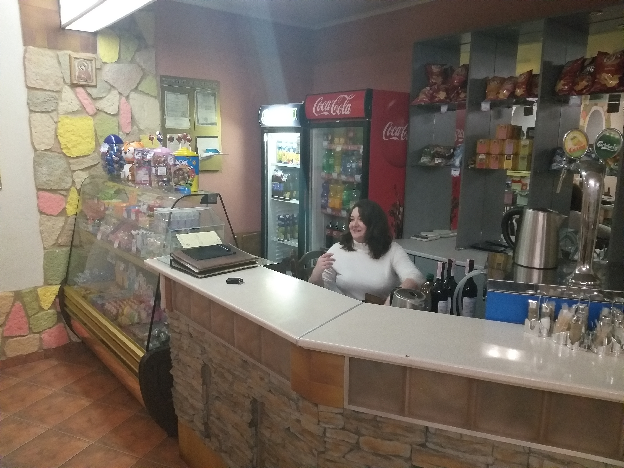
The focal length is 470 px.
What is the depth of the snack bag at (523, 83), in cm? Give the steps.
Edges: (527, 70), (522, 97)
Physical span ~ 17.4 cm
Span in the image = sqrt((527 - 522)**2 + (97 - 70)**2) = 27 px
Distance = focal length * physical span / span in the image = 470 * 17.4 / 27 = 302.9 cm
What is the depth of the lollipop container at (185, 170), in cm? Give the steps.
Edges: (186, 147), (184, 193)
Physical span ~ 27.2 cm
Span in the image = sqrt((186 - 184)**2 + (193 - 147)**2) = 46 px
Distance = focal length * physical span / span in the image = 470 * 27.2 / 46 = 277.9 cm
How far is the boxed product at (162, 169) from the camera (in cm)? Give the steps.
Edges: (162, 147), (162, 187)
Physical span ~ 25.3 cm
Span in the image = 187 - 147 = 40 px
Distance = focal length * physical span / span in the image = 470 * 25.3 / 40 = 297.3 cm
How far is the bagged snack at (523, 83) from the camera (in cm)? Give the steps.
Edges: (525, 71), (520, 97)
Physical span ~ 16.8 cm
Span in the image = sqrt((525 - 520)**2 + (97 - 71)**2) = 26 px
Distance = focal length * physical span / span in the image = 470 * 16.8 / 26 = 303.7 cm
